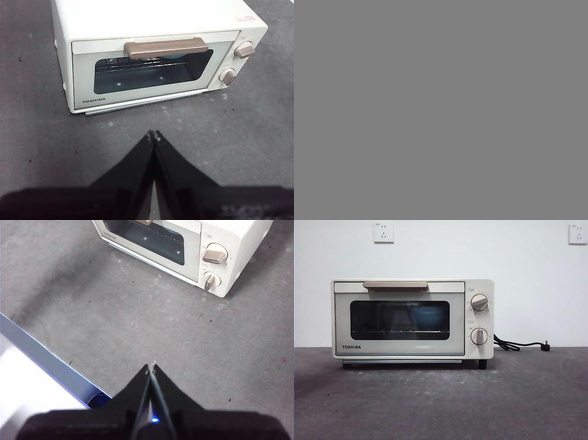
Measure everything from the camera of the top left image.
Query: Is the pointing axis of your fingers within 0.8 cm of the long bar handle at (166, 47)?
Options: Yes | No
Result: No
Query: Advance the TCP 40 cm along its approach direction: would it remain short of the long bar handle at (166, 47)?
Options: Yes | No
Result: No
